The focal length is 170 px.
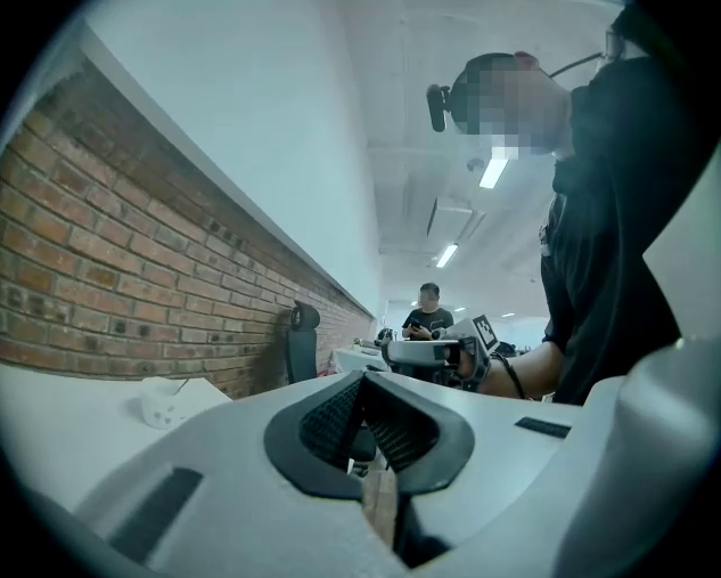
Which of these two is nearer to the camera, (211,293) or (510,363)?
(510,363)

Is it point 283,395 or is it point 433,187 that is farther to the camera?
point 433,187

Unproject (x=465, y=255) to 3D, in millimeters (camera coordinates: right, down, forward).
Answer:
(2411, -763, 3574)

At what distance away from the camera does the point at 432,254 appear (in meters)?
3.525

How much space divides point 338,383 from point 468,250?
13.527 ft

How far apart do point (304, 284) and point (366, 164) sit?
158.3 centimetres

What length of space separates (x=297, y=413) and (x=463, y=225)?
9.055 feet

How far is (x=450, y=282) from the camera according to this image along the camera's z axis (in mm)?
4242

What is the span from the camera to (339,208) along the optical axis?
4.212 ft

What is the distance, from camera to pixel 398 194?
233.7cm

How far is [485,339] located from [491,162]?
2036 millimetres

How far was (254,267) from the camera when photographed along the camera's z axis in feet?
2.459

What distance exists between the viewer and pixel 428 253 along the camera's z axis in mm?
3532

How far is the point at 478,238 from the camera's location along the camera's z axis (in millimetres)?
2913

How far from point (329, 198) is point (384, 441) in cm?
124.7

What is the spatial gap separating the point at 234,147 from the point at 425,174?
2.240m

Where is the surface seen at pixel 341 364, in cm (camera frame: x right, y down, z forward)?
(-22.2, 86.0, 186.8)

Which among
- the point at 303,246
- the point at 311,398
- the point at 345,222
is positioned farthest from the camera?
the point at 345,222

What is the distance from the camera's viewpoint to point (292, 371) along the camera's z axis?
770 mm

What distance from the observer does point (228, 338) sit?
63.1 centimetres

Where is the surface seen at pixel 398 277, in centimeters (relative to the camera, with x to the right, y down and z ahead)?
(102.0, -31.0, 460.5)

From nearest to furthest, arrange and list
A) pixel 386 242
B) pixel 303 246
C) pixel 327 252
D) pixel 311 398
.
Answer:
pixel 311 398, pixel 303 246, pixel 327 252, pixel 386 242

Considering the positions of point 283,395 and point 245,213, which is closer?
point 283,395
